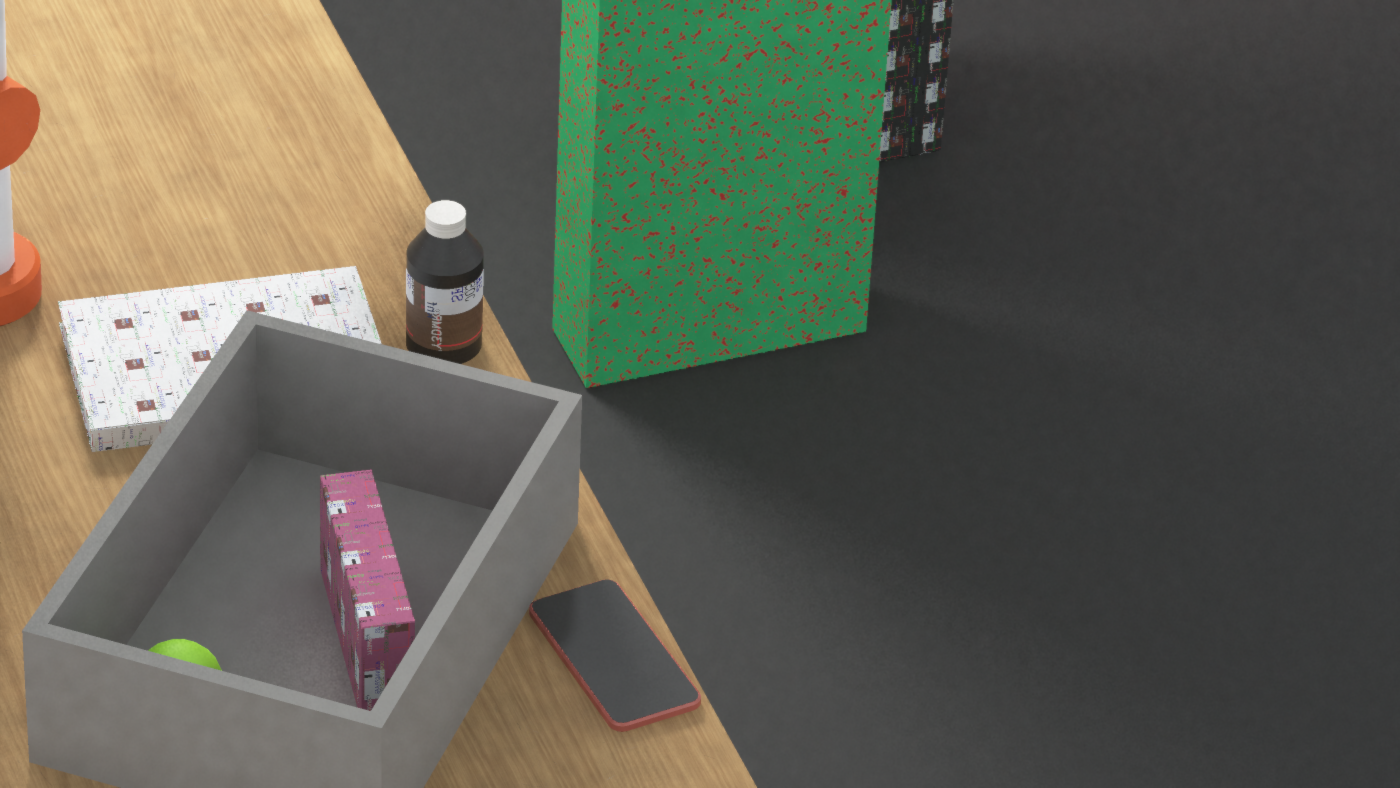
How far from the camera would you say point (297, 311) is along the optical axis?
3.94m

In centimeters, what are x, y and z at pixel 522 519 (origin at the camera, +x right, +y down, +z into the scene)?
(-12.4, 8.8, 364.1)

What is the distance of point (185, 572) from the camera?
372.4cm

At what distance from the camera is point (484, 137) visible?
5.42m

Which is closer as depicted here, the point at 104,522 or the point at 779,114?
the point at 104,522

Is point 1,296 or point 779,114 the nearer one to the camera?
point 1,296

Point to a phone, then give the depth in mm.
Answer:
(614, 655), 3665 mm

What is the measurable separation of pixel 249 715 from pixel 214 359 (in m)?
0.36

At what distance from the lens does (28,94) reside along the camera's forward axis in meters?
3.85

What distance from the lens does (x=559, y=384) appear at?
5.11 metres

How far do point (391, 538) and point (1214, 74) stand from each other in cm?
201.5

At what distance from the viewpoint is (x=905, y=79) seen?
17.580 ft

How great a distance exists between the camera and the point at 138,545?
11.927 feet

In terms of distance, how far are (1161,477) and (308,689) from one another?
158.0cm

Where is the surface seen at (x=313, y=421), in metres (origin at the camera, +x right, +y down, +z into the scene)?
(-0.282, 0.020, 3.800)

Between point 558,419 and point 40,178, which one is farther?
point 40,178

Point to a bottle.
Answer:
(444,287)

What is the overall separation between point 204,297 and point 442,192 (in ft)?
4.63

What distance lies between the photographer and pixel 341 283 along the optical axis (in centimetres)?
396.7
